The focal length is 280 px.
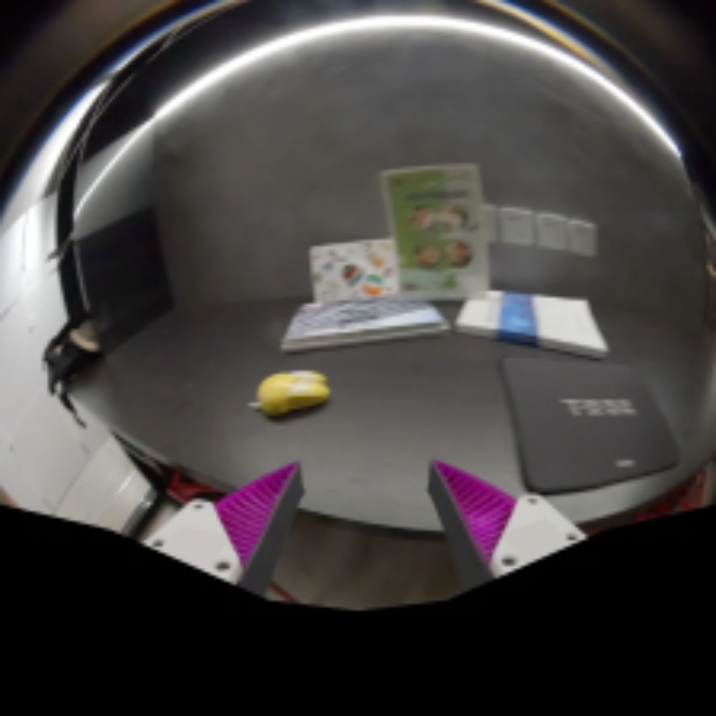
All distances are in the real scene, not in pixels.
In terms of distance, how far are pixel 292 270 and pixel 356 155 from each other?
37.6 centimetres

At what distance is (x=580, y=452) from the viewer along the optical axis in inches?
8.51

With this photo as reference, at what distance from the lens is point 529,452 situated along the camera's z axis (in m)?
0.237

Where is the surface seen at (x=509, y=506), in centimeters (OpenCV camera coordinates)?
(6.2, 6.1, 8.9)

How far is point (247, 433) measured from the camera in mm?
322

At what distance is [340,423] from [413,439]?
0.090 meters

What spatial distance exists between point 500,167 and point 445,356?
0.502m

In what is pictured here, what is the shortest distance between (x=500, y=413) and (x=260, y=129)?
90.7 cm

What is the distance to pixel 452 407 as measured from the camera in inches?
12.83

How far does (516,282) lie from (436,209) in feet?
0.934

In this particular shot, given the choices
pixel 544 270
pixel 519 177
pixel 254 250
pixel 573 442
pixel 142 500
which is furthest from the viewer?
pixel 142 500

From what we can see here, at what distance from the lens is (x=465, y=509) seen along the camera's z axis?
9.9 cm

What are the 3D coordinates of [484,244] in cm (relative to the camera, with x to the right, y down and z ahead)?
(27.7, -24.8, 53.7)

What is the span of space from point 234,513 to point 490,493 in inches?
4.36

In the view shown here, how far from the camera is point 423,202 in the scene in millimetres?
531

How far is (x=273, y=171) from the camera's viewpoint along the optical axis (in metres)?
0.633

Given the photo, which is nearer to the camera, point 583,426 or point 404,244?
point 583,426

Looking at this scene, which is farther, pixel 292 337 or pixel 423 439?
pixel 292 337

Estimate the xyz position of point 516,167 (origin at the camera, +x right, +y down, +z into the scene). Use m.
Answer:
(0.383, -0.460, 0.473)

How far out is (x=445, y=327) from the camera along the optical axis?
1.611 feet

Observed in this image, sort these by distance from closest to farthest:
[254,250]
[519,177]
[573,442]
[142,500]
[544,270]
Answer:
[573,442], [519,177], [544,270], [254,250], [142,500]

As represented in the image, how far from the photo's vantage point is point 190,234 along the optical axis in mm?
795

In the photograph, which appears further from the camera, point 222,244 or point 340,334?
point 222,244
